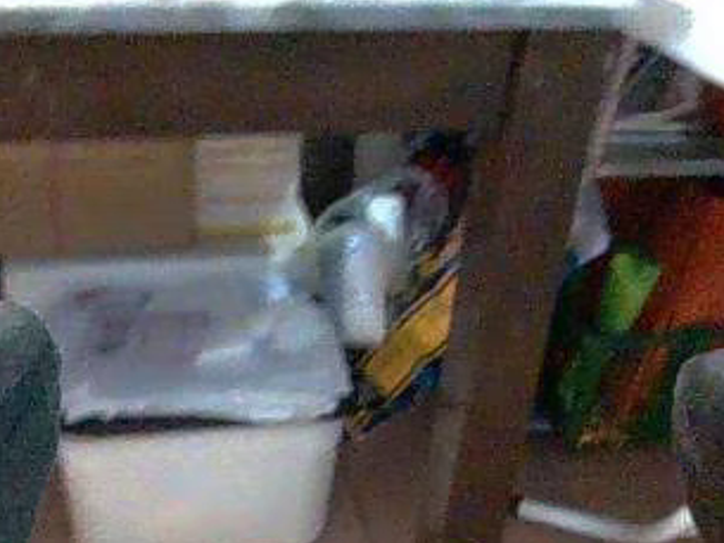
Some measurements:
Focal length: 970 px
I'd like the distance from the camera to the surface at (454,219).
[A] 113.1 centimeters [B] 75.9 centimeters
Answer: A
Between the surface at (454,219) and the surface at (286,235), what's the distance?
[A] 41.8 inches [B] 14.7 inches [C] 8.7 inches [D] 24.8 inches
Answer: C
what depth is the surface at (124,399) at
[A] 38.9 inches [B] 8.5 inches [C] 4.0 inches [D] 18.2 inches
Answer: A
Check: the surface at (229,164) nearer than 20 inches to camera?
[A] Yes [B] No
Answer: B
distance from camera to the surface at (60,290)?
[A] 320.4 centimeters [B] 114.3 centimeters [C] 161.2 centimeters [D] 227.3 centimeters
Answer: B
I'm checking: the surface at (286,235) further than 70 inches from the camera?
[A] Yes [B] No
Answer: B
